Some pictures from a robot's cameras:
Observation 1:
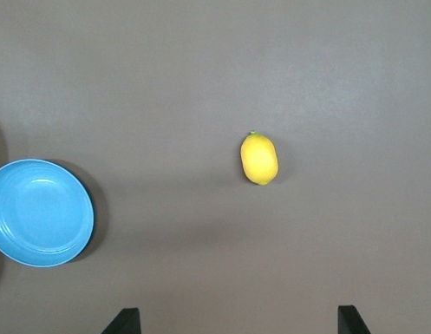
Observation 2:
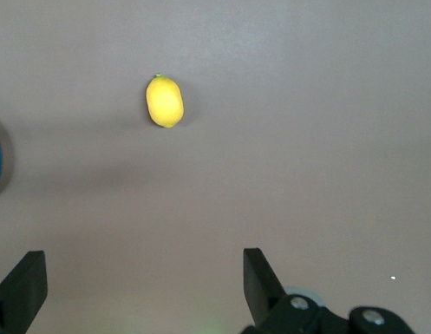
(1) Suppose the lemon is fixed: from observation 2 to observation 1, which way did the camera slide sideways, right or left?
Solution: left
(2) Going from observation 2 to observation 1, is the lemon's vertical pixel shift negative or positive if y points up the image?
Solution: negative
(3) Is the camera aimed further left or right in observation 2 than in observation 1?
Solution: right
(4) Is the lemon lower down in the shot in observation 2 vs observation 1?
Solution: no
